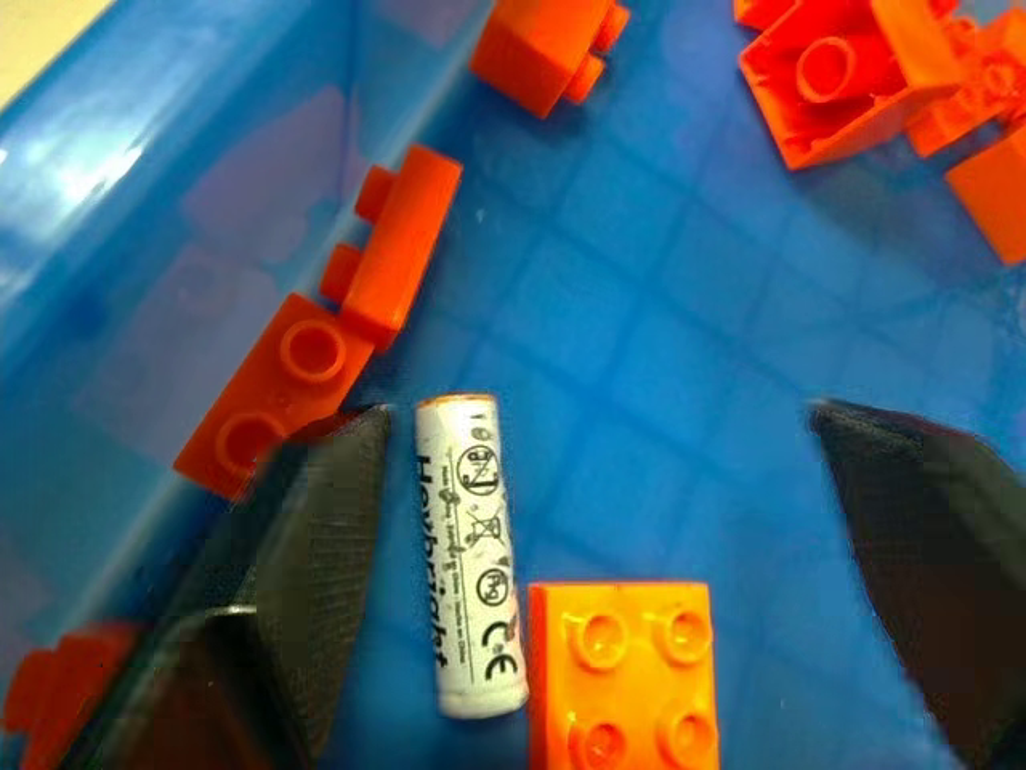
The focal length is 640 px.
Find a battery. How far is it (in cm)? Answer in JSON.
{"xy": [473, 555], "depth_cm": 9.6}
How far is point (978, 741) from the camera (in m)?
0.06
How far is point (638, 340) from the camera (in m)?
0.13
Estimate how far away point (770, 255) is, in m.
0.15
